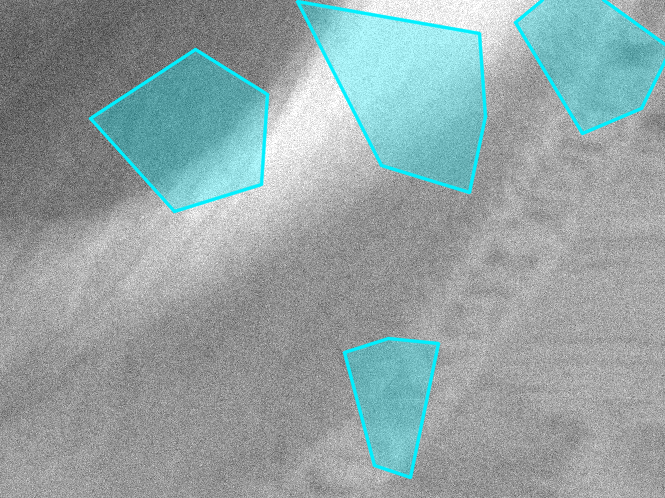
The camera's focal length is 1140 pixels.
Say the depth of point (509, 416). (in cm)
21.7 cm
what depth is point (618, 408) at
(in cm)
21.9 cm
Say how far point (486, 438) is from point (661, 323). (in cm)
4.0 cm
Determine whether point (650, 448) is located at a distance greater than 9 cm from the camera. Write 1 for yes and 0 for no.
1
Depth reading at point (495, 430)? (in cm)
21.7 cm
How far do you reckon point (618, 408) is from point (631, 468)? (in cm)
1.1 cm
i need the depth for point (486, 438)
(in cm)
21.7 cm
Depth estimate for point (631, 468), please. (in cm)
21.8 cm
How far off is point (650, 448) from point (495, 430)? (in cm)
2.9 cm
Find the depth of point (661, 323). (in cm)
22.0 cm
